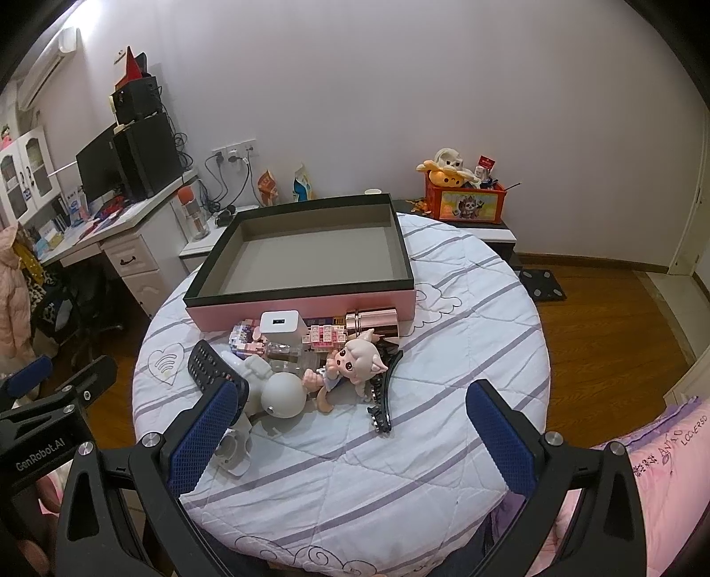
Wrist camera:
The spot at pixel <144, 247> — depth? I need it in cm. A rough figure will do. Roughly 86 centimetres.
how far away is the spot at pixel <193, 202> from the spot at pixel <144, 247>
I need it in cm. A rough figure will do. Roughly 30 centimetres.
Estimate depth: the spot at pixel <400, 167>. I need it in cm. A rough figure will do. Roughly 115 centimetres.
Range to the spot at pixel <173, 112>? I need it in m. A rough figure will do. Roughly 0.91 metres.
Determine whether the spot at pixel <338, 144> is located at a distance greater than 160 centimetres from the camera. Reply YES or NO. NO.
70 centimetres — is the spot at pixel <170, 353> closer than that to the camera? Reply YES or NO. YES.
